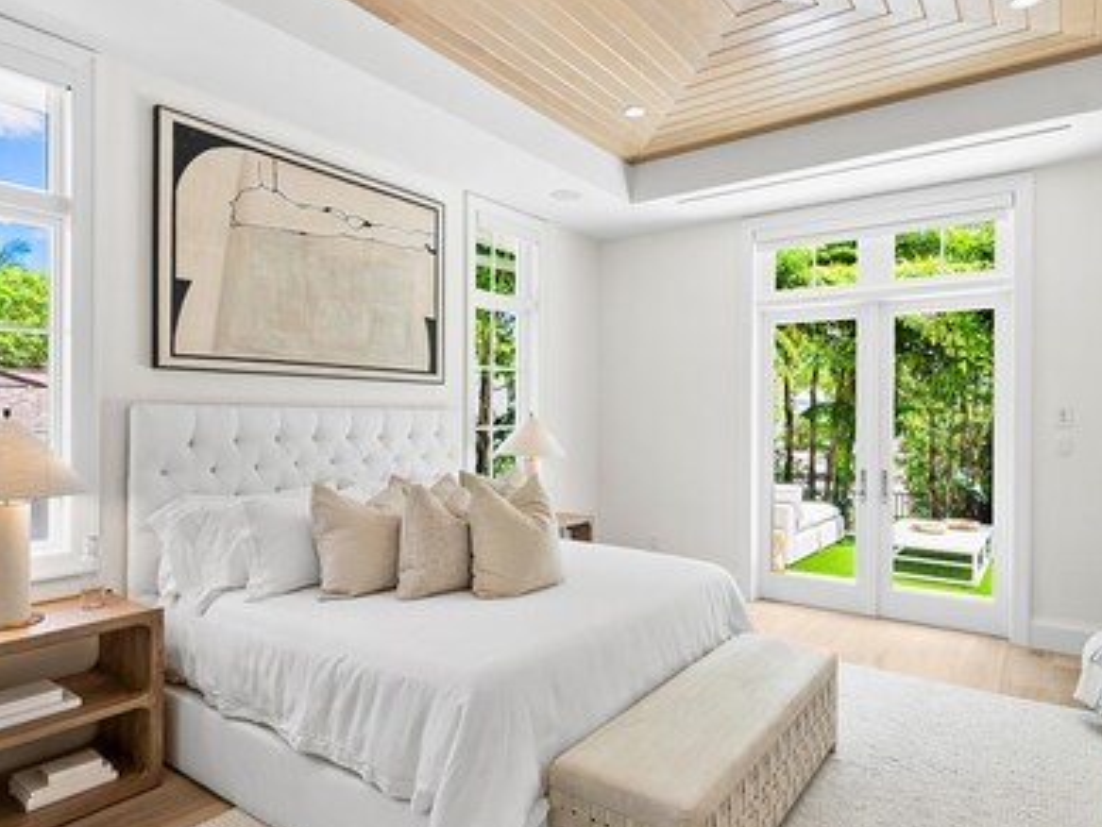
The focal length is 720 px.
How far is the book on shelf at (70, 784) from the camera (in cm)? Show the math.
Edges: (12, 797), (110, 760)
True size ≈ 33.5 cm
Apparent size = √((110 - 12)² + (797 - 760)²) = 105 px
Depth = focal length · true size / apparent size = 720 · 33.5 / 105 = 229.7 cm
